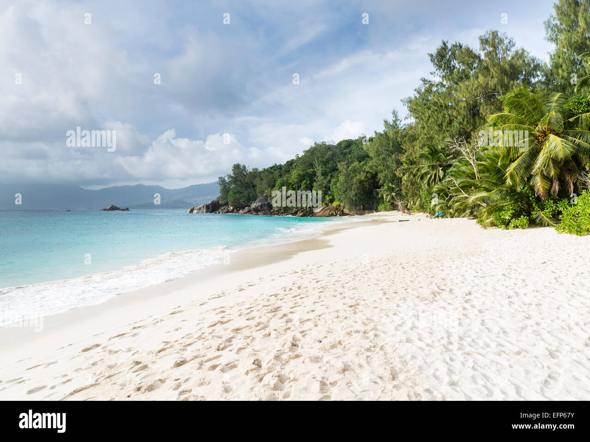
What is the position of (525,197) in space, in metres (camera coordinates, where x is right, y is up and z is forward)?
(12.85, 1.31, 14.73)

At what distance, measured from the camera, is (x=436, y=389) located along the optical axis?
2.35m

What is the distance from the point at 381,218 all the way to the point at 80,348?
41.3 m

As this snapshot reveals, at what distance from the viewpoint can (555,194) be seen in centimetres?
1347

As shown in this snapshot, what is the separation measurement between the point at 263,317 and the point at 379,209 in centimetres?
5847

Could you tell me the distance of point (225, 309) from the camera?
5037mm

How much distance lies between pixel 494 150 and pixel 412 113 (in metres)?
27.5

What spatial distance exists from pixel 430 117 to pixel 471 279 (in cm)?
3291

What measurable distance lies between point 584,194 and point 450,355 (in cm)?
1307

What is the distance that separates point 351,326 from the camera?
3768mm

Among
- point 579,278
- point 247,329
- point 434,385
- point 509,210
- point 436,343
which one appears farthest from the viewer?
point 509,210

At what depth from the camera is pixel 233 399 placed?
2.34 metres

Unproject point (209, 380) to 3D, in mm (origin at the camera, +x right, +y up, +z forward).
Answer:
(-849, -1586, 2657)

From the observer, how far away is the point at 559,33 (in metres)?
24.2

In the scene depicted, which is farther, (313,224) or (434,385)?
(313,224)

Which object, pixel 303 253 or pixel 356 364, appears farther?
pixel 303 253

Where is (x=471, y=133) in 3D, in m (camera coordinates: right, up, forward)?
(17.62, 8.69, 26.37)

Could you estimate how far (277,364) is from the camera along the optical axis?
288cm

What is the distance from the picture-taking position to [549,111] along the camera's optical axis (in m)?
13.4

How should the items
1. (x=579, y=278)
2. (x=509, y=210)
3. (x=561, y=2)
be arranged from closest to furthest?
1. (x=579, y=278)
2. (x=509, y=210)
3. (x=561, y=2)

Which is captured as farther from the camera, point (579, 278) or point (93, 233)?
point (93, 233)

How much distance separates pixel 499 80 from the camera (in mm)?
23646
